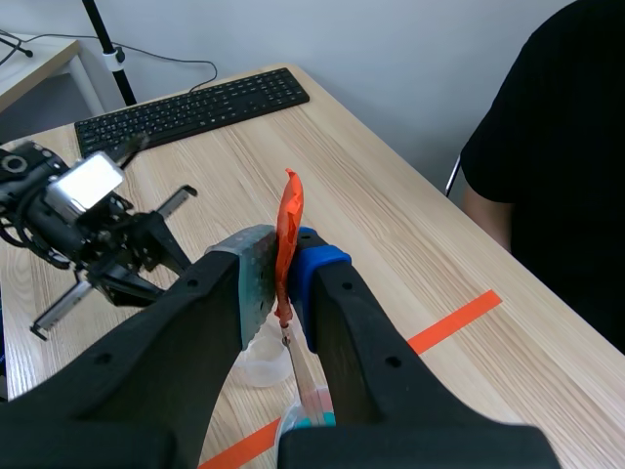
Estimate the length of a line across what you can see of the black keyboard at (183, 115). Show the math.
Physical span ≈ 41.7 cm
Edges: (79, 143), (300, 85)
Apparent span = sqrt((300 - 79)^2 + (143 - 85)^2) = 228 px
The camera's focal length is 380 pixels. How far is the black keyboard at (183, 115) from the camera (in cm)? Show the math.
Depth = focal length * physical span / apparent span = 380 * 41.7 / 228 = 69.5 cm
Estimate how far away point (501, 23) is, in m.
0.724
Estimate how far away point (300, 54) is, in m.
0.831
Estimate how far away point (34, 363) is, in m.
0.426
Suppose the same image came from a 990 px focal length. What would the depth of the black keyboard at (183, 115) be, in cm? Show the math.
Depth = focal length * physical span / apparent span = 990 * 41.7 / 228 = 181.1 cm
